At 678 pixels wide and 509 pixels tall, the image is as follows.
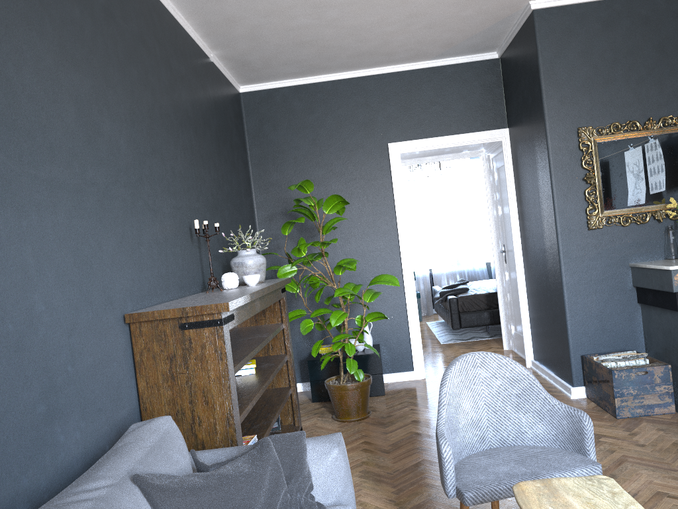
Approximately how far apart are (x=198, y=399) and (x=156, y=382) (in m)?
0.20

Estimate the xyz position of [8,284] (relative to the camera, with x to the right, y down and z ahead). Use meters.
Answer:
(-0.99, 0.06, 1.76)

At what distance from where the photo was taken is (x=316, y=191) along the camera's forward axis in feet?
18.6

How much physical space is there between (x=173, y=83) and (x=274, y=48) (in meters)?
1.37

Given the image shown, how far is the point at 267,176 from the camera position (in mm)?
5697

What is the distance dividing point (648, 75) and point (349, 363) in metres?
3.10

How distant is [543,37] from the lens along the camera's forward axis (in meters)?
4.41

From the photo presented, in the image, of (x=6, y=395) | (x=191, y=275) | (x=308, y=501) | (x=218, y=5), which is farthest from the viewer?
(x=218, y=5)

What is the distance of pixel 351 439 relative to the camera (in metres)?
4.12

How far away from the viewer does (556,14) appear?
4.40m

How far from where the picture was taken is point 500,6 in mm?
4402

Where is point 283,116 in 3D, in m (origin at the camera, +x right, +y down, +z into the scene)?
(-0.53, -1.42, 5.67)

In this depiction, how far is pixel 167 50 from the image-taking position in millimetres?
3575

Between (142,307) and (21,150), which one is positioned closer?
(21,150)

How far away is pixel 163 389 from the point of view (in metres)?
2.53

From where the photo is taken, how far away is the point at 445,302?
7.77 meters

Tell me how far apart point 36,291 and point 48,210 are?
30 centimetres

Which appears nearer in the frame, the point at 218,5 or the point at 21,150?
the point at 21,150

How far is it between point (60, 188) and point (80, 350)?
592mm

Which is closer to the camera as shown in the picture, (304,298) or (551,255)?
(551,255)

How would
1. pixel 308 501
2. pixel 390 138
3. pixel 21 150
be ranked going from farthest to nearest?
pixel 390 138 → pixel 308 501 → pixel 21 150

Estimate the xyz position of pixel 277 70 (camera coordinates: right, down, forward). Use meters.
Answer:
(-0.56, -1.75, 5.31)

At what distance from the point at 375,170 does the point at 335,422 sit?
7.91ft
